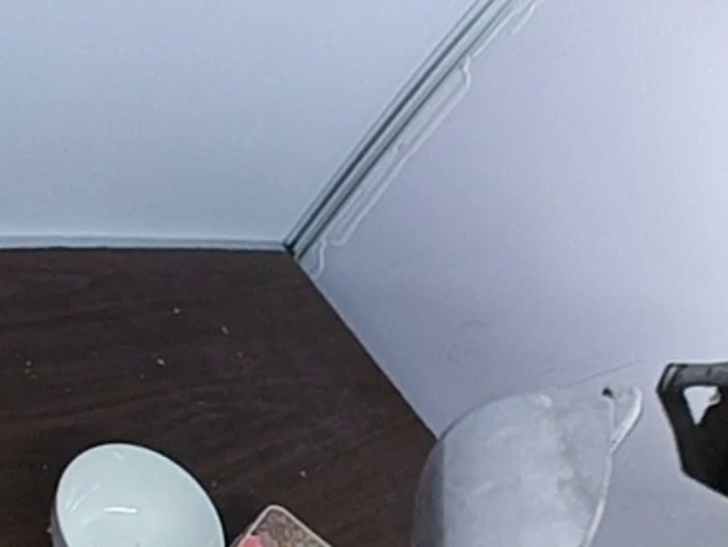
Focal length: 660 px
(1) Find the distance between the spot at pixel (444, 235) and the camera. A rough figure will do.
Solution: 35 inches.
(2) Quick check: how far is the spot at pixel (444, 235) from the spot at pixel (2, 491)? A rough figure will do.
Solution: 25 inches.
(3) Give me the range from the camera to the spot at pixel (84, 399). A rough figure will do.
Solution: 20 inches.
